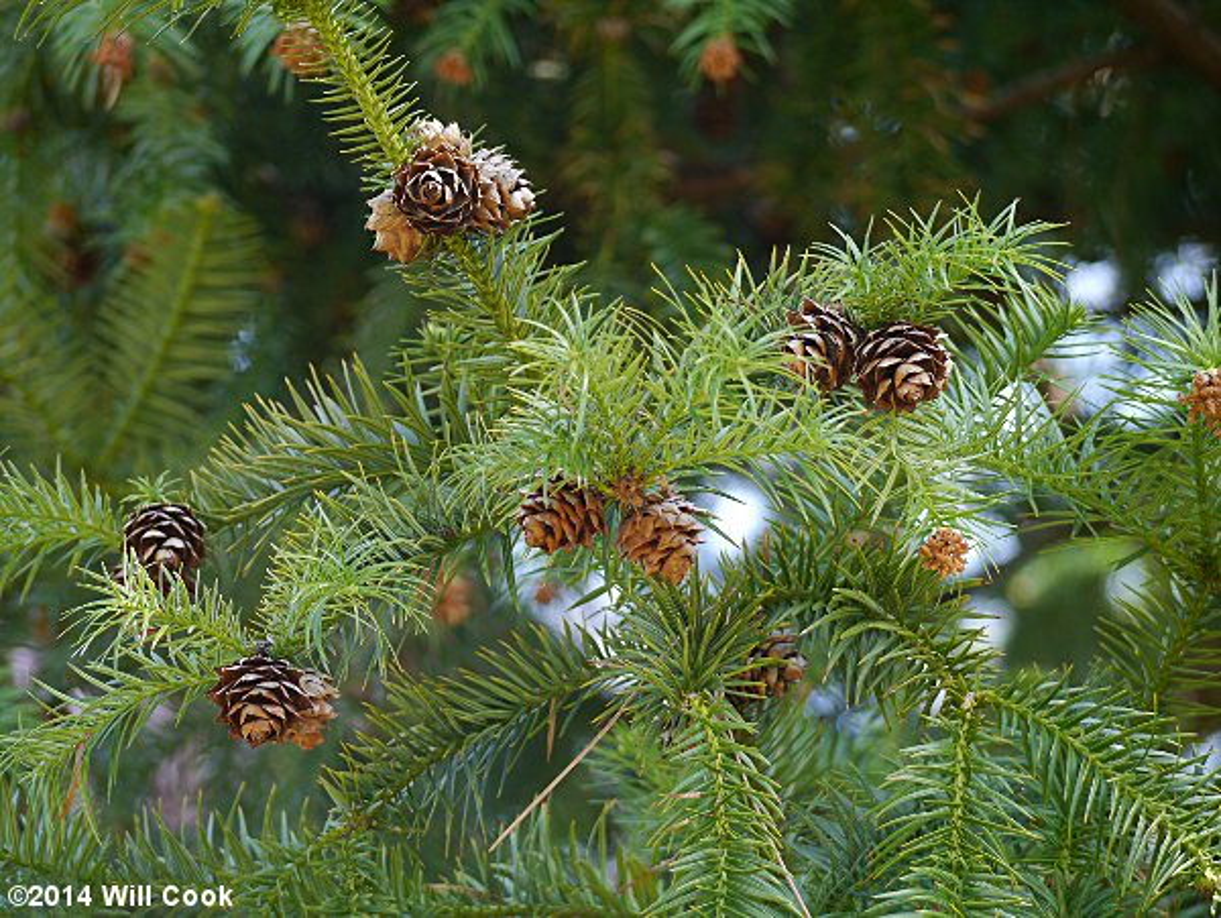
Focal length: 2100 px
> Length of the cone cluster on branch tip near (x=640, y=526) (longest side)? Use centimetres. Return JSON.
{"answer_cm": 5.9}
> how long is the pine cone near (x=273, y=701) actually, not in the image
Use centimetres. Return JSON.
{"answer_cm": 4.1}
